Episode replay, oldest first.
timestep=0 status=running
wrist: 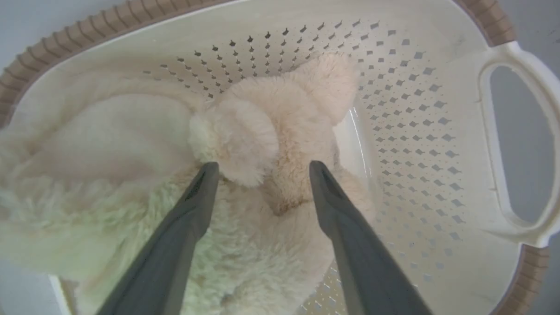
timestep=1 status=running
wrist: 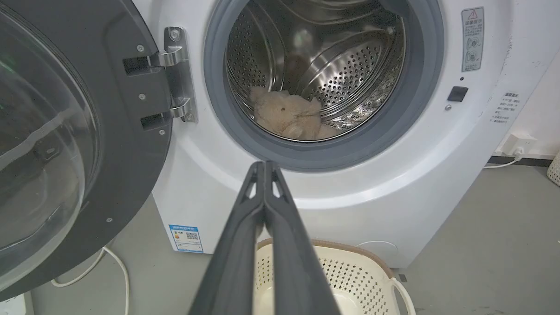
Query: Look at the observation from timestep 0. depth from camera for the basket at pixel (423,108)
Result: It's 18.0 centimeters away.
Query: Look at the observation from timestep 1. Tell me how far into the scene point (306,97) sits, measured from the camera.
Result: Around 80.5 centimeters.
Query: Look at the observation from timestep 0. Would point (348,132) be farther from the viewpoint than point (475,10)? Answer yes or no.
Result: yes
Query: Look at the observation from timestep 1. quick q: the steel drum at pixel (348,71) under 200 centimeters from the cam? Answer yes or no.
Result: yes
